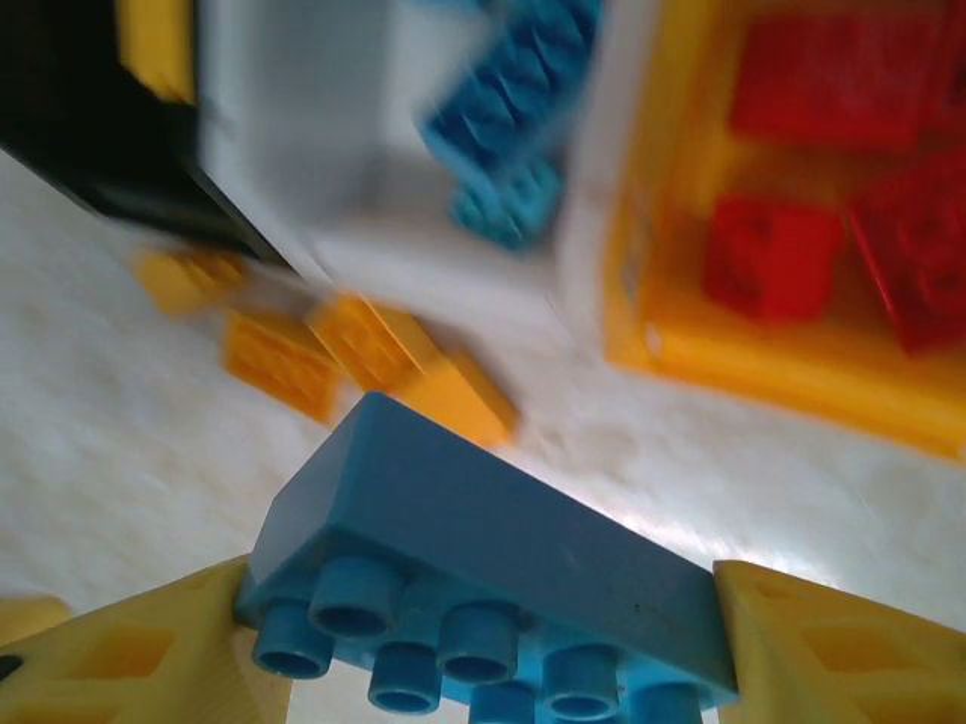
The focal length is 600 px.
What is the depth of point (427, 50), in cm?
21.8
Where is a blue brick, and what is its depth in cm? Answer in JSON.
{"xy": [515, 217], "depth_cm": 20.3}
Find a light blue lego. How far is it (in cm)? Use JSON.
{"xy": [507, 112], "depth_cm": 17.8}
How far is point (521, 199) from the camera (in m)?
0.201
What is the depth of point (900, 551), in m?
0.208
